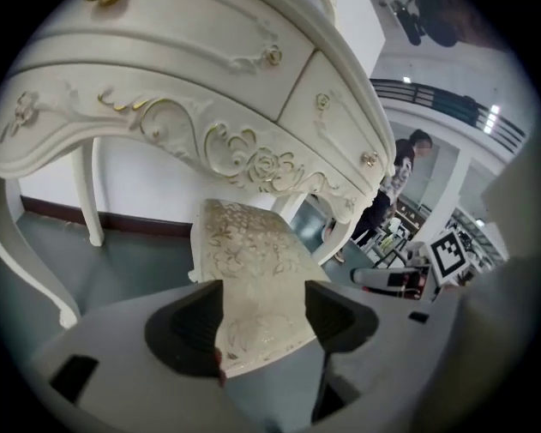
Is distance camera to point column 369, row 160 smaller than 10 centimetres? No
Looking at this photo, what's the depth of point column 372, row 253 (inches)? 88.8 inches
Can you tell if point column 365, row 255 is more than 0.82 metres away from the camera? Yes
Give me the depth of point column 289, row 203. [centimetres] 73.2 centimetres
